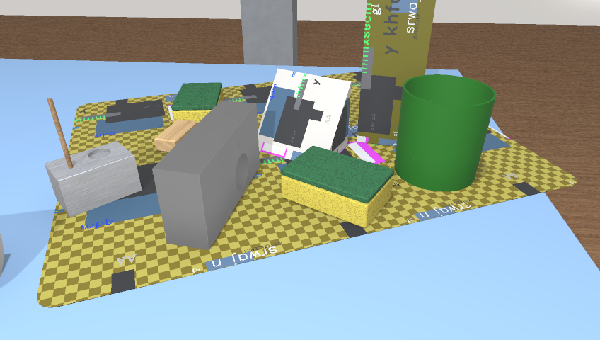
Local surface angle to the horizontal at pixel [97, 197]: 90 deg
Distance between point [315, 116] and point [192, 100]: 17.7 cm
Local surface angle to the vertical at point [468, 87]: 0 deg
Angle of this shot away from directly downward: 59 deg
